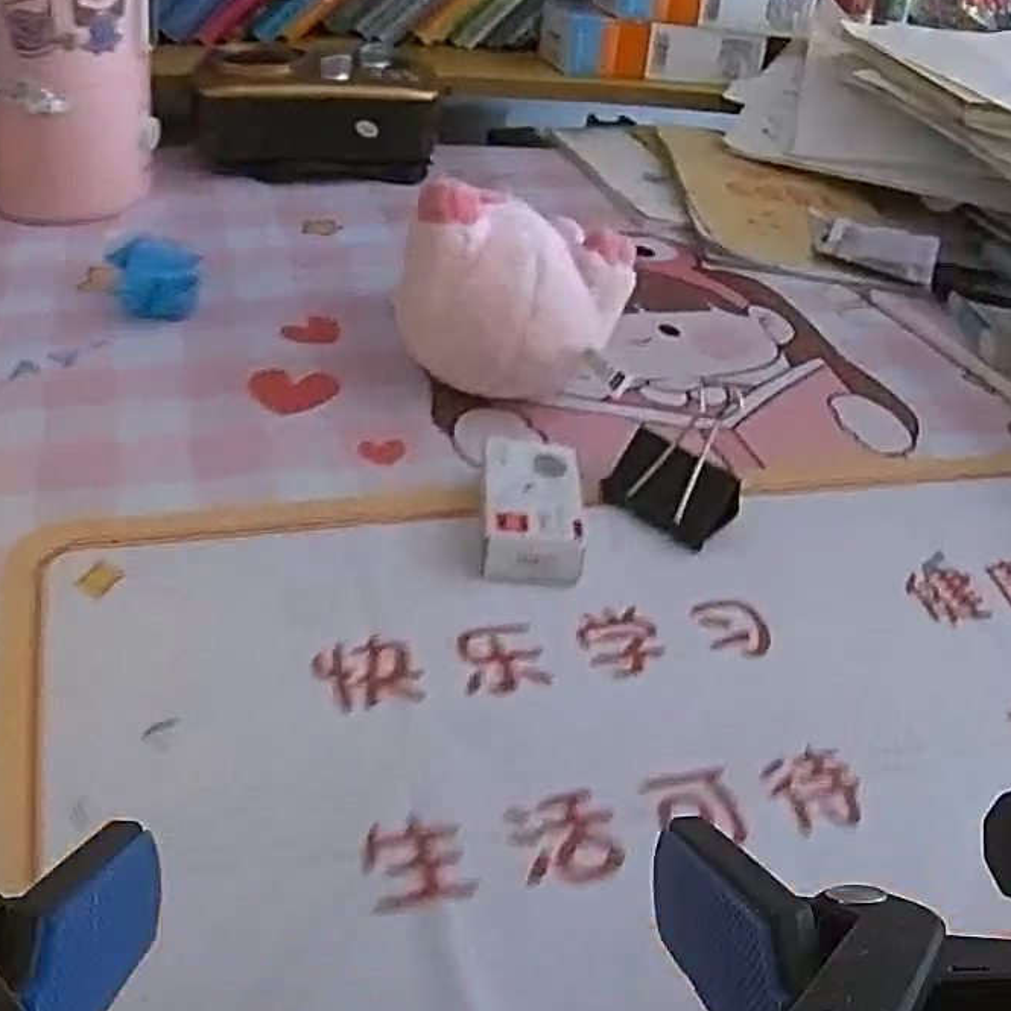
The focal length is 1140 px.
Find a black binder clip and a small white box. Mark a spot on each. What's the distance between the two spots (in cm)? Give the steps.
Black binder clip: at (674, 481), depth: about 36.8 cm
Small white box: at (532, 511), depth: about 34.7 cm
Gap across the image: about 5.1 cm
Depth gap = 36.8 - 34.7 = 2.1 cm
Total distance = sqrt(gap across the image^2 + depth gap^2) = sqrt(5.1^2 + 2.1^2) = 5.5 cm
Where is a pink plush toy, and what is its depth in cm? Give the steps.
Position in the image: (517, 291)
Edge pixels: (402, 265), (613, 335)
Apparent span = sqrt((613 - 402)^2 + (335 - 265)^2) = 222 px
Physical span: about 7.8 cm
Distance = focal length * physical span / apparent span = 1140 * 7.8 / 222 = 40.1 cm
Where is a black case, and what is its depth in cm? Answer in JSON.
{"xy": [320, 116], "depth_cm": 56.7}
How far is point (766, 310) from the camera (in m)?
0.510
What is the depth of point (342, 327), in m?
0.461
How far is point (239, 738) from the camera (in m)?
0.288
